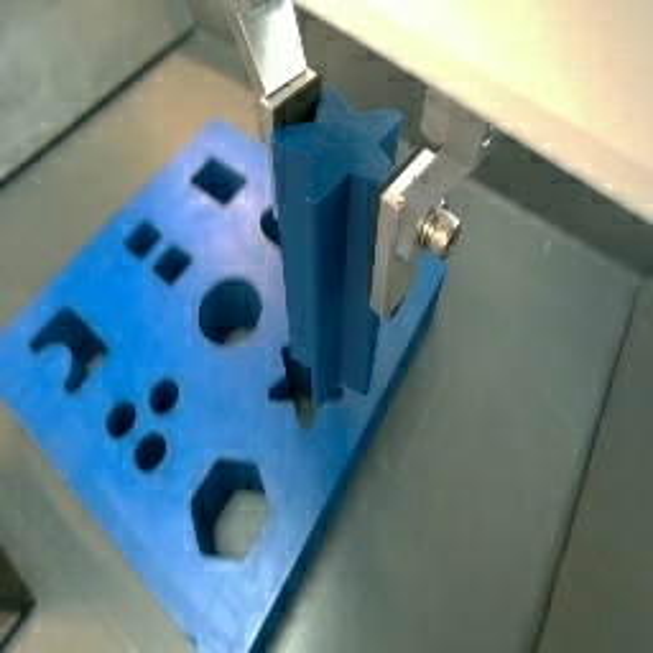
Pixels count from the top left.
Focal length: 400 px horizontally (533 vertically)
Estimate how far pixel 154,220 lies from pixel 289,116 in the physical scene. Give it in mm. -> 212 millimeters.
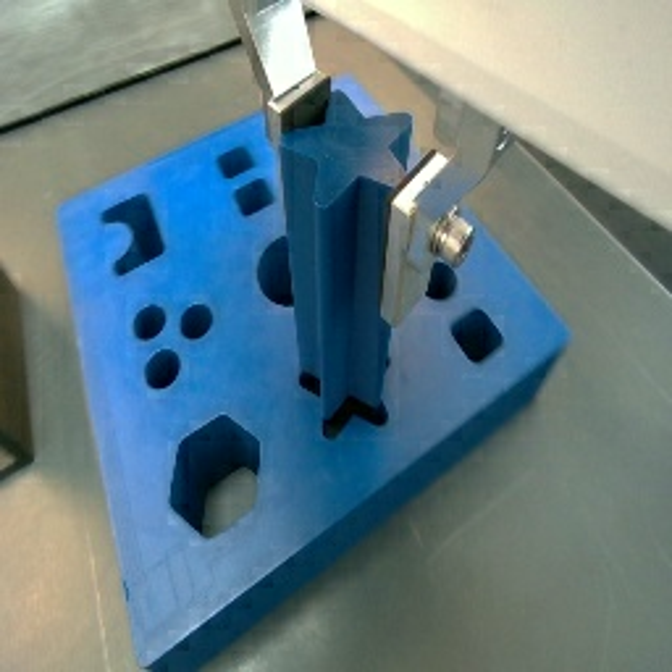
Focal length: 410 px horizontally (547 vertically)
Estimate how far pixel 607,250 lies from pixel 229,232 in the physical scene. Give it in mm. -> 275 millimeters.
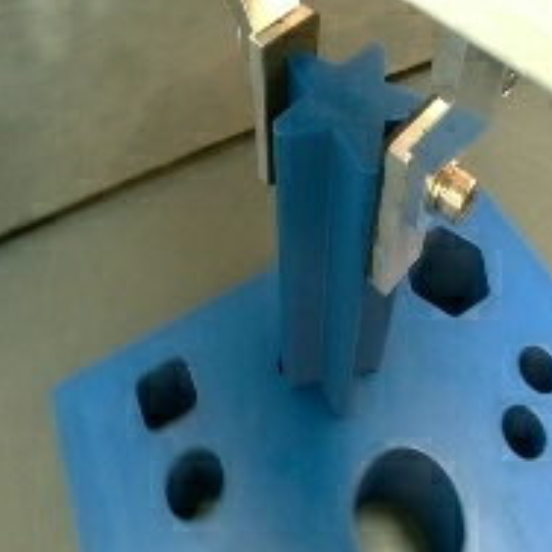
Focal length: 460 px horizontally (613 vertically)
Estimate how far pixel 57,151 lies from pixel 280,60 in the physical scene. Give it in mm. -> 220 millimeters.
